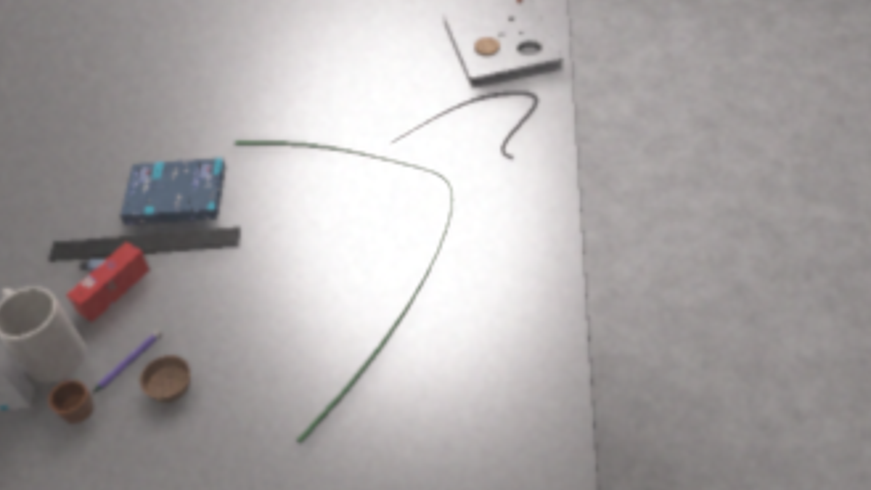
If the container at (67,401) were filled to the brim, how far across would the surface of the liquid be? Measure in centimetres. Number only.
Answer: 3.6
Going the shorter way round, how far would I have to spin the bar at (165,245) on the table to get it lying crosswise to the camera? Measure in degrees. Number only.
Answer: 3
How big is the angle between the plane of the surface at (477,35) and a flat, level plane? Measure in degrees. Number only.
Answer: 6
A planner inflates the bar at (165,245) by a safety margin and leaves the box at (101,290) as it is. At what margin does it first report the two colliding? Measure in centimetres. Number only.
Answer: 1.0
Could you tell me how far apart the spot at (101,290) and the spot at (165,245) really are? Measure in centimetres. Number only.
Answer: 10.5
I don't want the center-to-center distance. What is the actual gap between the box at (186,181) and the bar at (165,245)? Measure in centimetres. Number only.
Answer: 1.9
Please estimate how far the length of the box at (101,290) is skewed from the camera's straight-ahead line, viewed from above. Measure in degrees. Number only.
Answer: 39
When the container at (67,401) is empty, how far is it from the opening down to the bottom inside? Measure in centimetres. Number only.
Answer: 2.2
